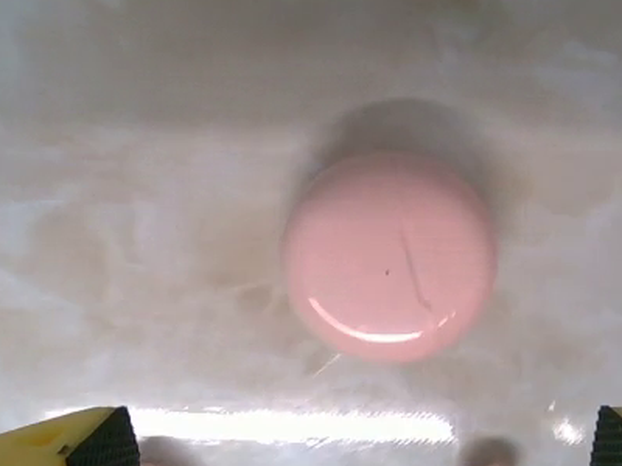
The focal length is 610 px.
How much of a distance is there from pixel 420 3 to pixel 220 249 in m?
0.077

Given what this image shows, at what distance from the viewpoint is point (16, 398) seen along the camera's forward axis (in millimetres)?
175

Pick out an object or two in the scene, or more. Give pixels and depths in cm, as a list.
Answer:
- closed round pink charging case [392, 255]: 13.4 cm

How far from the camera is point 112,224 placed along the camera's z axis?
0.159m

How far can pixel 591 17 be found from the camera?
0.134 meters

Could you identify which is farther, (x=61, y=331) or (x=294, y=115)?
(x=61, y=331)

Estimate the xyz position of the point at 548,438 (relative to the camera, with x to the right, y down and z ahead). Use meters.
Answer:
(0.064, 0.056, 0.162)

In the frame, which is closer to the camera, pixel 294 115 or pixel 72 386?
pixel 294 115

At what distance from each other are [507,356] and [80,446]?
0.364 feet

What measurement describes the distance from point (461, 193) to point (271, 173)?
0.154 ft

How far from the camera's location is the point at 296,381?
165 mm

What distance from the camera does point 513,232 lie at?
5.87 inches

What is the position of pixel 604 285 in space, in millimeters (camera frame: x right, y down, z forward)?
(74, 13, 150)

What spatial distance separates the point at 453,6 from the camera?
0.450 feet

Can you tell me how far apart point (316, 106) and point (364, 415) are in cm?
8.3

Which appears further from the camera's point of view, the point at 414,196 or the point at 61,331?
the point at 61,331

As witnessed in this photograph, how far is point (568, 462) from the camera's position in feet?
0.535

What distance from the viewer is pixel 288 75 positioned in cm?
14.5
